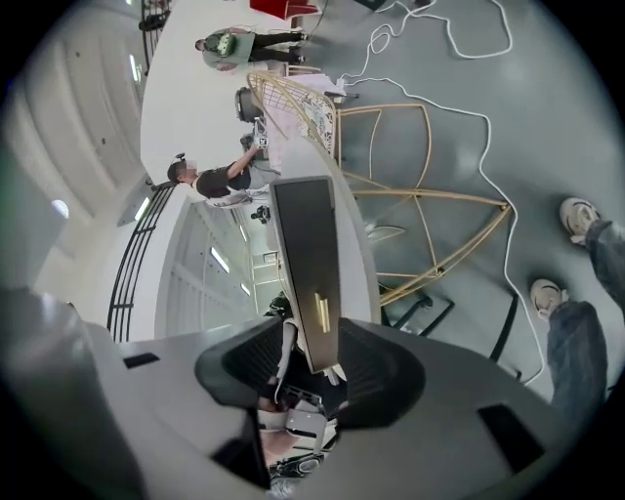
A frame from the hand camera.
Operator: Of the two, the little gold drawer handle and the point at column 219, row 164, which one is farther back?
Robot: The point at column 219, row 164
